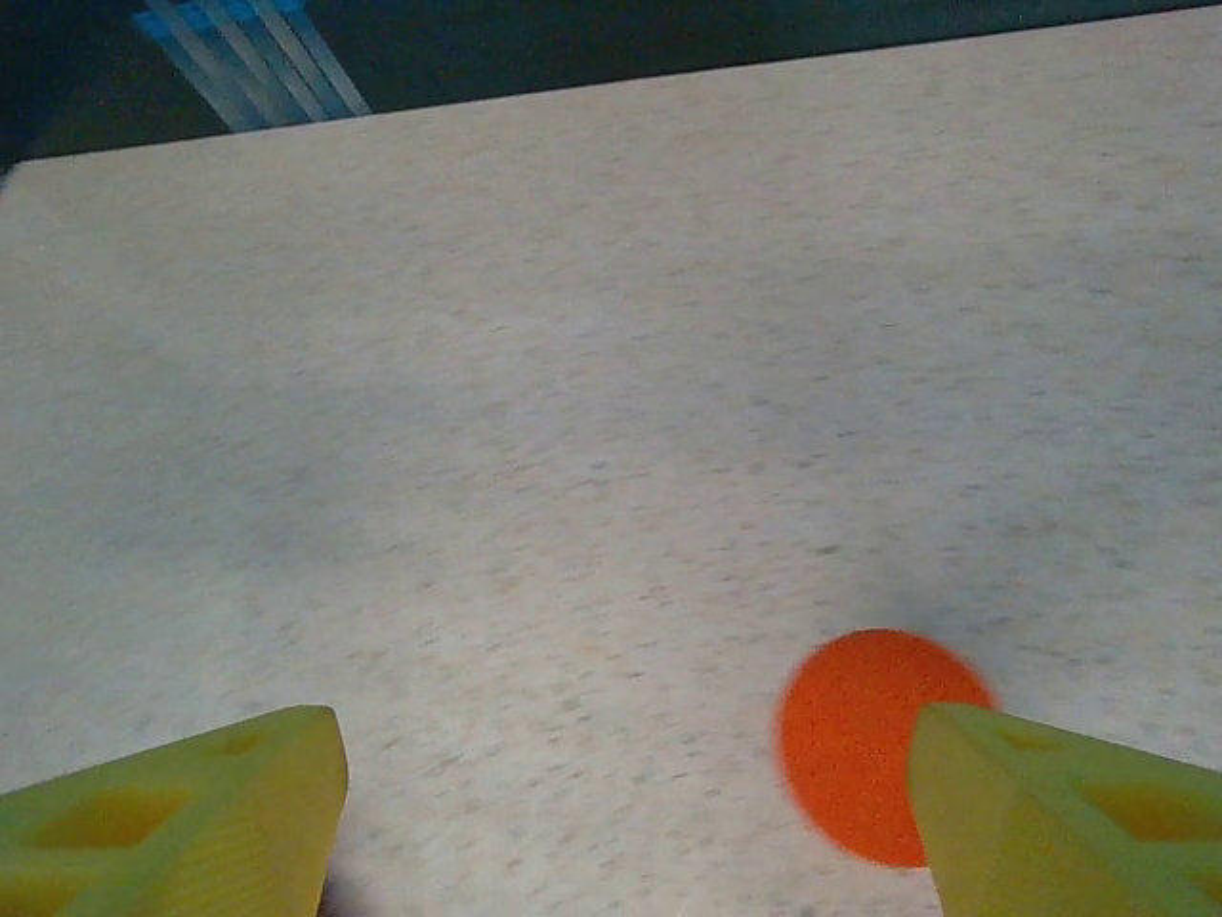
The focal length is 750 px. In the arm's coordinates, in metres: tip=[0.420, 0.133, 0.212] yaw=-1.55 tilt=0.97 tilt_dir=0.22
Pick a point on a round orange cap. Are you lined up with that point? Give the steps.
Round orange cap: at (860, 736)
Going straight down, the gripper lands at: (784, 813)
Error right in the image ≈ 0.028 m
Error up in the image ≈ 0.011 m
Image right, in the arm's axes = (cos(yaw), sin(yaw)) = (cos(-1.55), sin(-1.55)) = (0.021, -1.000)
Image up, in the arm's axes = (-sin(yaw), cos(yaw)) = (1.000, 0.021)
Move = error right · image right + error up · image up = 0.028 · (0.021, -1.000) + 0.011 · (1.000, 0.021) = (0.012, -0.028) m
Goal = tip + move = (0.420, 0.133) + (0.012, -0.028) = (0.432, 0.105) m
Length of the move = √(0.012² + (-0.028)²) = 0.030 m
Lined up (within 0.02 m)? 0.030 ≥ 0.02, so no
